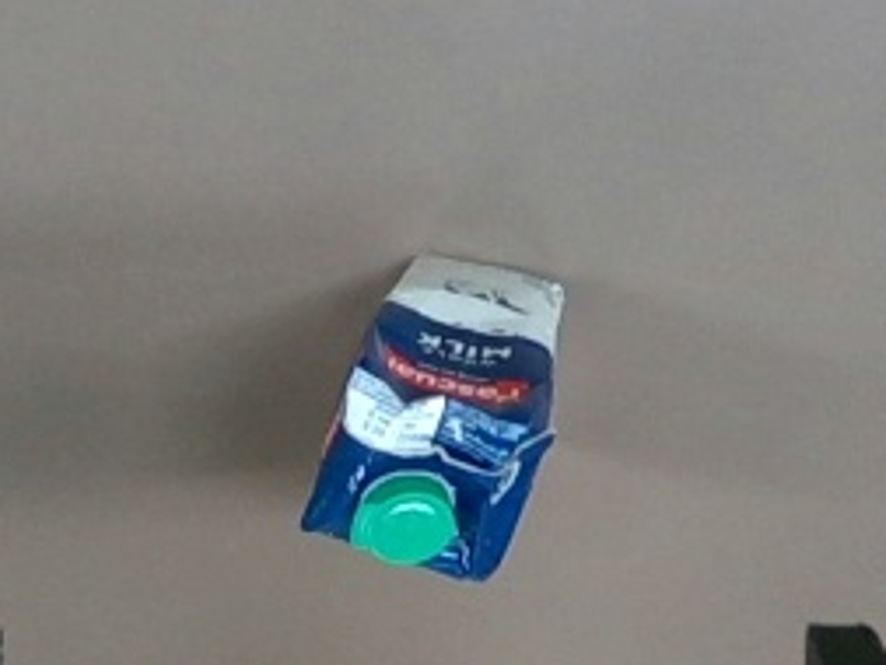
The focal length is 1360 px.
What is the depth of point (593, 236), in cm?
64.6
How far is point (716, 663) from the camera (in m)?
0.67
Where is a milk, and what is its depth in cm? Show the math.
Location: (450, 418)
Edges: (344, 381), (551, 446)
Size in the image = sqrt((551 - 344)**2 + (446 - 381)**2) = 217 px
True size ~ 7.4 cm
Distance = focal length * true size / size in the image = 1360 * 7.4 / 217 = 46.4 cm
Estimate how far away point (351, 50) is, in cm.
63.5
